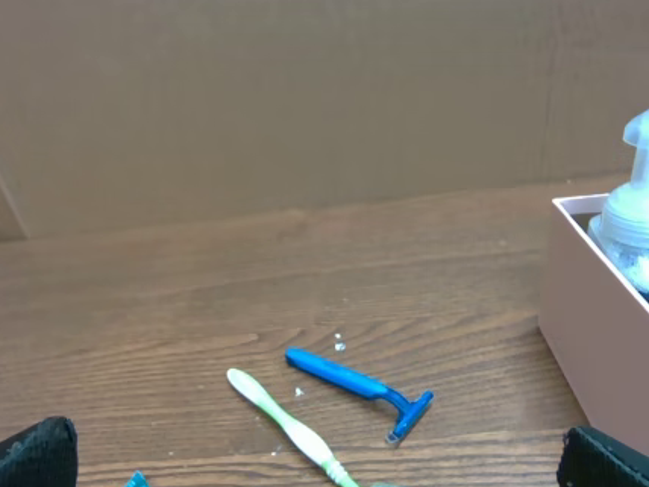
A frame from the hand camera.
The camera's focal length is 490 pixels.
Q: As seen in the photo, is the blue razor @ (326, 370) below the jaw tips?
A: No.
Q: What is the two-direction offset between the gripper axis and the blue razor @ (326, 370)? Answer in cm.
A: Right by 0.2 cm; down by 14.1 cm.
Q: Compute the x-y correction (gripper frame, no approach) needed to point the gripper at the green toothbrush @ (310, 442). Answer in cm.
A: Left by 0.8 cm; down by 14.9 cm.
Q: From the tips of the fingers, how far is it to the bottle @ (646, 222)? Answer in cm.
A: 22.2 cm.
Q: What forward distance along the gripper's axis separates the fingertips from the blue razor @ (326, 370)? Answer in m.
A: 0.204 m.
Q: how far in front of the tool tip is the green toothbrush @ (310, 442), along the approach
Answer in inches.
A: 5.8 in.
